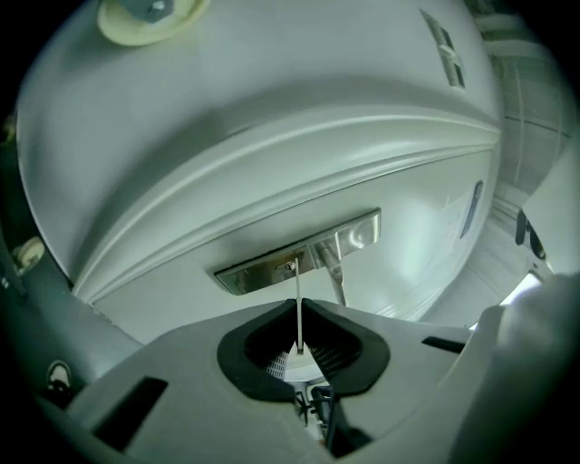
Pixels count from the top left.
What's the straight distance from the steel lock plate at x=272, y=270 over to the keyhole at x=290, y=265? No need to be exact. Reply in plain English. I get 0.03 metres.
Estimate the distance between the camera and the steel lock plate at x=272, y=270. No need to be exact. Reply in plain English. The camera is 0.24 metres from the steel lock plate at x=272, y=270.
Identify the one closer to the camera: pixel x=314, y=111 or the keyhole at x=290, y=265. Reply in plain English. Pixel x=314, y=111 is closest.
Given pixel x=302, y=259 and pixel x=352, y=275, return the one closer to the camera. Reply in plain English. Pixel x=302, y=259 is nearer.
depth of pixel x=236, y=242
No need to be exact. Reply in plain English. The camera is 0.21 metres from pixel x=236, y=242.
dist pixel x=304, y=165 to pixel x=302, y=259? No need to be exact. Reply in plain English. approx 0.15 metres
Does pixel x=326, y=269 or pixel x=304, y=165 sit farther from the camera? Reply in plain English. It would be pixel x=326, y=269.
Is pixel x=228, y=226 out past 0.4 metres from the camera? no
